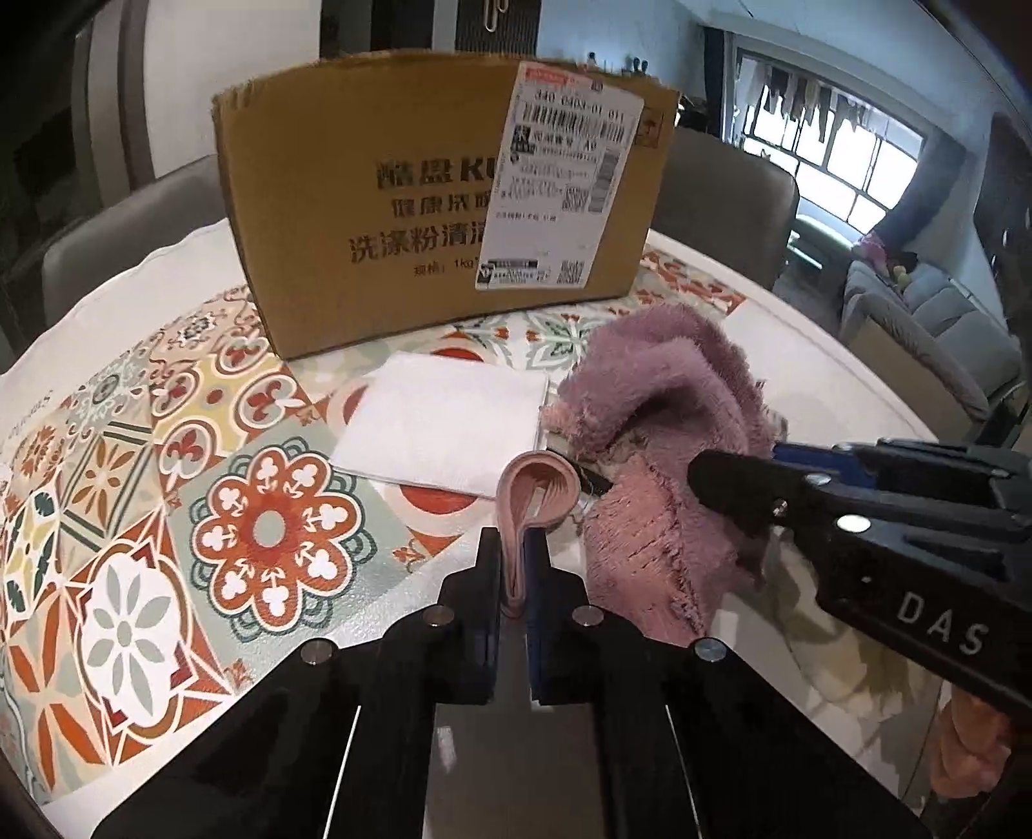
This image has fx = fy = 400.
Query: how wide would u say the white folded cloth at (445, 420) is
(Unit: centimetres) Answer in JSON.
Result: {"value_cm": 8}
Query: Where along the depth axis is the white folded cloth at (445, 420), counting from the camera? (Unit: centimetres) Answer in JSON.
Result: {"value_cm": 17}
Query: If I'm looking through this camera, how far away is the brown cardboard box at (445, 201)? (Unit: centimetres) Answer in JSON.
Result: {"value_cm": 16}
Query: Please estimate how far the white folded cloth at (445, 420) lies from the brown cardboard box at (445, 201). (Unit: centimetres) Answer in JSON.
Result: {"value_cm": 10}
